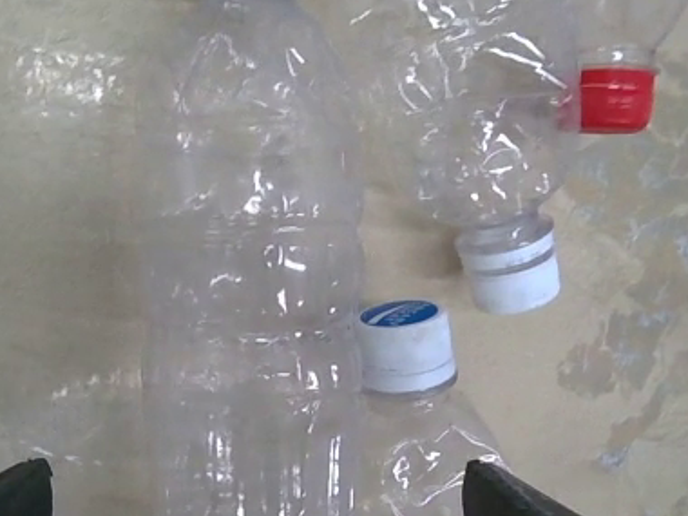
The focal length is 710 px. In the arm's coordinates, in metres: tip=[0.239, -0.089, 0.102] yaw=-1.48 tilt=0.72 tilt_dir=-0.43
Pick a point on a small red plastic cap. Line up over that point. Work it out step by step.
Small red plastic cap: at (618, 96)
Where the gripper would land: (196, 415)
Error right in the picture ≈ 0.144 m
Error up in the picture ≈ 0.088 m
Picture right, in the arm's axes = (cos(yaw), sin(yaw)) = (cos(-1.48), sin(-1.48)) = (0.091, -0.996)
Picture up, in the arm's axes = (-sin(yaw), cos(yaw)) = (0.996, 0.091)
Move = error right × picture right + error up × picture up = 0.144 × (0.091, -0.996) + 0.088 × (0.996, 0.091) = (0.101, -0.135) m
Target = tip + move = (0.239, -0.089) + (0.101, -0.135) = (0.340, -0.224) m
Length of the move = √(0.101² + (-0.135)²) = 0.169 m
Lined up to begin with (within 0.02 m)? 0.169 ≥ 0.02, so no
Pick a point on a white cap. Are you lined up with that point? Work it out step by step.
White cap: at (404, 334)
Where the gripper would land: (196, 415)
Error right in the picture ≈ 0.065 m
Error up in the picture ≈ 0.016 m
Picture right, in the arm's axes = (cos(yaw), sin(yaw)) = (cos(-1.48), sin(-1.48)) = (0.091, -0.996)
Picture up, in the arm's axes = (-sin(yaw), cos(yaw)) = (0.996, 0.091)
Move = error right × picture right + error up × picture up = 0.065 × (0.091, -0.996) + 0.016 × (0.996, 0.091) = (0.022, -0.063) m
Target = tip + move = (0.239, -0.089) + (0.022, -0.063) = (0.261, -0.152) m
Length of the move = √(0.022² + (-0.063)²) = 0.067 m
Lined up (within 0.02 m)? 0.067 ≥ 0.02, so no
